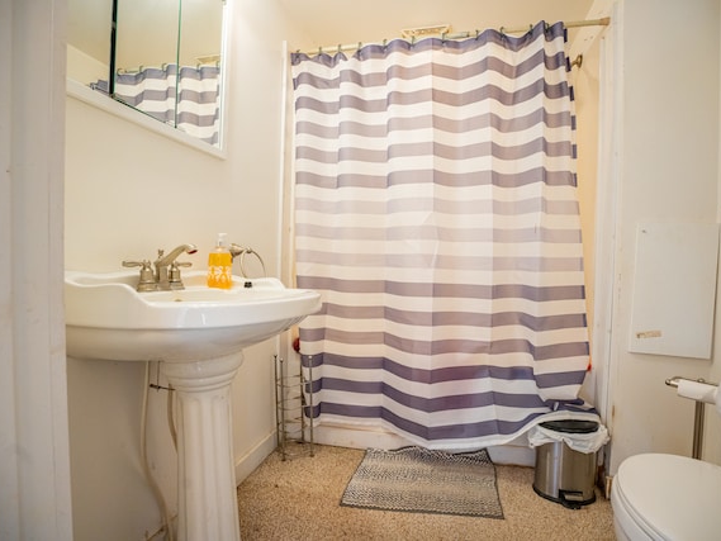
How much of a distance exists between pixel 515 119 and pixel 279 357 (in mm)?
1514

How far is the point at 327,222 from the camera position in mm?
1596

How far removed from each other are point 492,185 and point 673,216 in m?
0.67

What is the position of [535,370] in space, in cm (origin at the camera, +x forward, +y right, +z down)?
(136, 72, 41)

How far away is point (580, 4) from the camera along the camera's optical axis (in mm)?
1546

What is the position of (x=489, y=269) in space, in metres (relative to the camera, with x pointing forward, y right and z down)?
(1.40, 0.54, -0.01)

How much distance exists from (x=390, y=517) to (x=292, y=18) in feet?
7.42

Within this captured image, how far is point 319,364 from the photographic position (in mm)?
1610

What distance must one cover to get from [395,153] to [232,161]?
67cm

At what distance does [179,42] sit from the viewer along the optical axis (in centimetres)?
110

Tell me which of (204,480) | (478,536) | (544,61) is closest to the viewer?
(204,480)

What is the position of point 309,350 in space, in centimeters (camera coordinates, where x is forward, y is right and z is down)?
(159, -23, 37)

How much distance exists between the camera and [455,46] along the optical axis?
145cm

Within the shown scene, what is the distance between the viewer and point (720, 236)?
47.5 inches

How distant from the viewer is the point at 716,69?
1.21 m

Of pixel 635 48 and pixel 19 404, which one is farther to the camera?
pixel 635 48

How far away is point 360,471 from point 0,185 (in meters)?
1.51

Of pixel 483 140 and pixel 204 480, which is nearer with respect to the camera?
pixel 204 480

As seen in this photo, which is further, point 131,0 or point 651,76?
point 651,76

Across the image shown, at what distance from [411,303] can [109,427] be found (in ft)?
3.46

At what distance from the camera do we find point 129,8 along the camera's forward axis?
36.9 inches

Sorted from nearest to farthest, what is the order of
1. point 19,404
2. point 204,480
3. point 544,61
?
point 19,404, point 204,480, point 544,61

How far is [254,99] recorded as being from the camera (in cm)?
146
